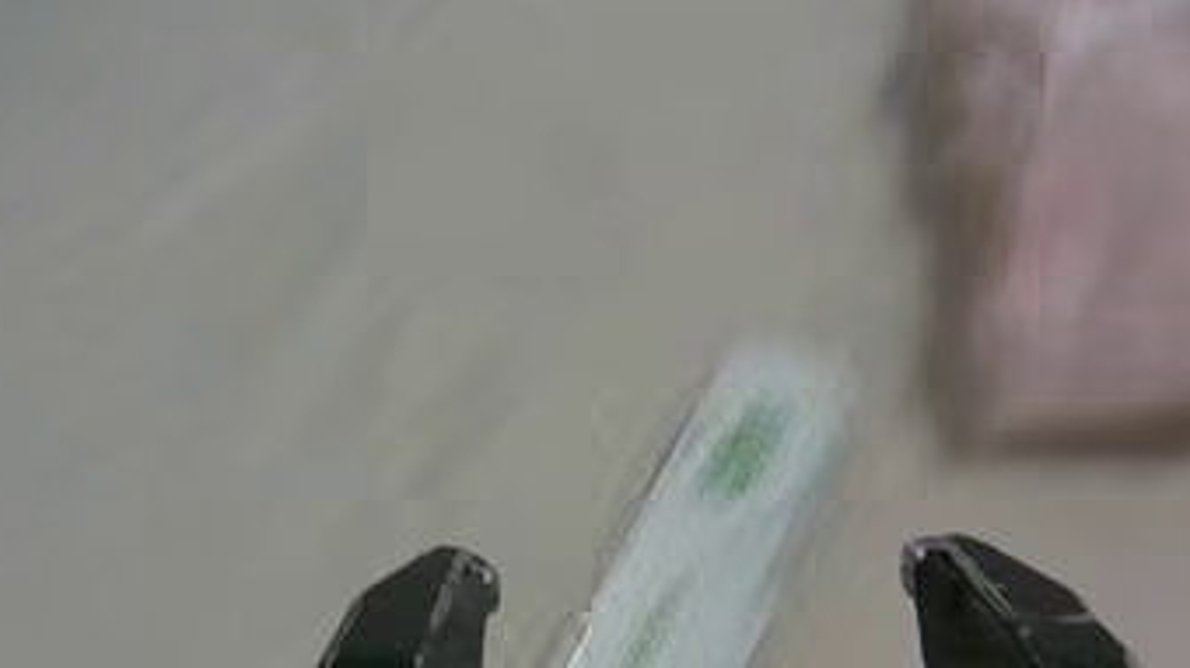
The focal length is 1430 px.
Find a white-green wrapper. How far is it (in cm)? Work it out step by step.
Pixel: (663, 620)
Edges: (598, 583), (752, 666)
Apparent span = √((752 - 598)² + (666 - 583)²) = 175 px
Physical span ≈ 4.2 cm
Distance from the camera = focal length · physical span / apparent span = 1430 · 4.2 / 175 = 34.3 cm
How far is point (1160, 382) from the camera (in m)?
0.316
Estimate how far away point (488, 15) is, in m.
0.469
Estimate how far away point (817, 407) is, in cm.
34.9
